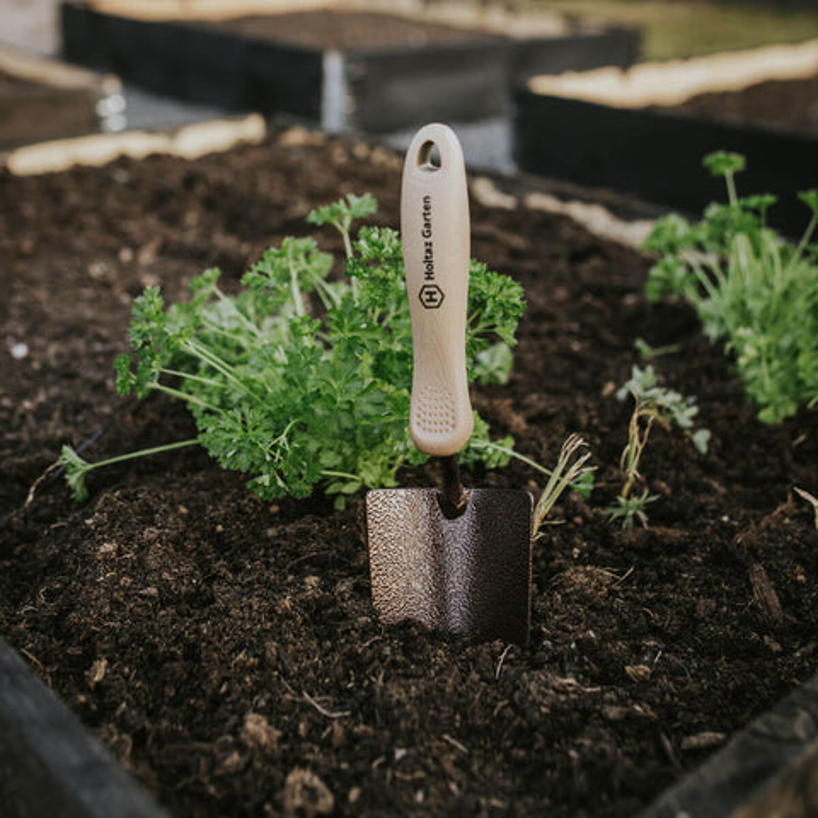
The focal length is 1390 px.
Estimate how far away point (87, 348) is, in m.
0.971
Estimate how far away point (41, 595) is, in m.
0.704
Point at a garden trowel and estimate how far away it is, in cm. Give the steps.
Pixel: (443, 524)
Edge pixels: (428, 125), (459, 631)
Apparent span = sqrt((459 - 428)^2 + (631 - 125)^2) = 507 px
Real span ≈ 25.0 cm
Distance from the camera = focal length * real span / apparent span = 1390 * 25.0 / 507 = 68.5 cm
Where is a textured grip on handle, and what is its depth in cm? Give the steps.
Pixel: (438, 288)
Edge pixels: (432, 125), (442, 455)
Apparent span = sqrt((442 - 432)^2 + (455 - 125)^2) = 330 px
Real span ≈ 14.2 cm
Distance from the camera = focal length * real span / apparent span = 1390 * 14.2 / 330 = 59.8 cm
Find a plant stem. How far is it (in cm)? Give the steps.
Pixel: (144, 452)
Edge pixels: (89, 466), (196, 440)
Apparent span = sqrt((196 - 89)^2 + (466 - 440)^2) = 110 px
Real span ≈ 5.9 cm
Distance from the camera = focal length * real span / apparent span = 1390 * 5.9 / 110 = 74.6 cm
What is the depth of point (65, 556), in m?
0.734
